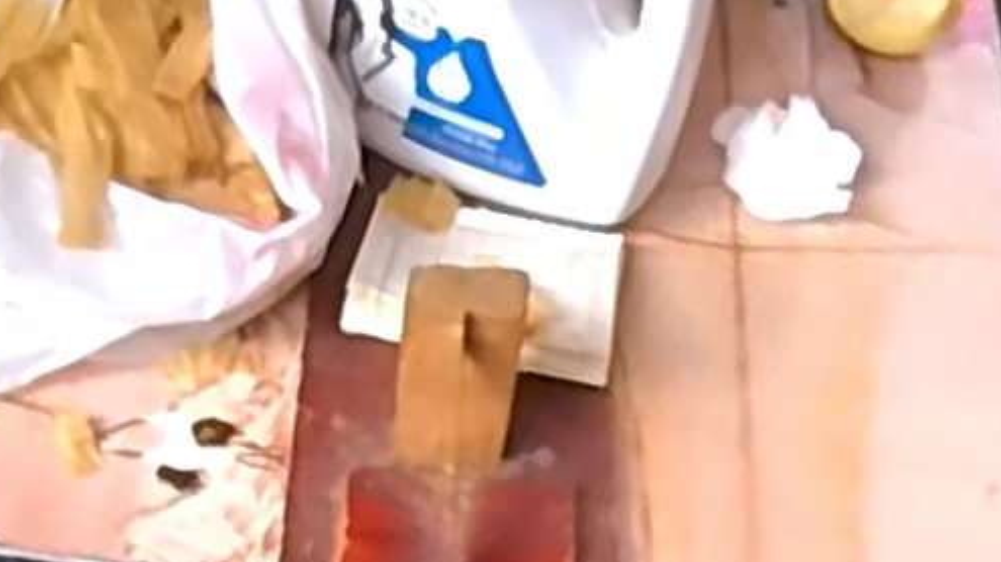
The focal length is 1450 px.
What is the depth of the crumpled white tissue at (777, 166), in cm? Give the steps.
Edge pixels: (724, 158), (862, 158)
Physical size: about 5.9 cm
Apparent size = 862 - 724 = 138 px
Distance = focal length * physical size / apparent size = 1450 * 5.9 / 138 = 62.0 cm
